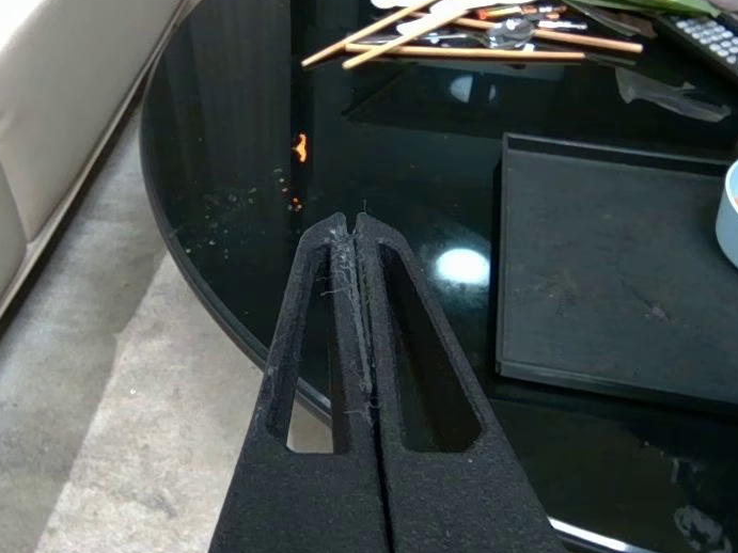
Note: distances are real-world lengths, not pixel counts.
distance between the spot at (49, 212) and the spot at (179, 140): 18.5 inches
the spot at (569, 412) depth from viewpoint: 17.9 inches
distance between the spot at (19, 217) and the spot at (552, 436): 30.6 inches
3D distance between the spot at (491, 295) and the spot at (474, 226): 2.9 inches
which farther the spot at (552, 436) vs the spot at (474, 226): The spot at (474, 226)
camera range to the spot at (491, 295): 20.4 inches
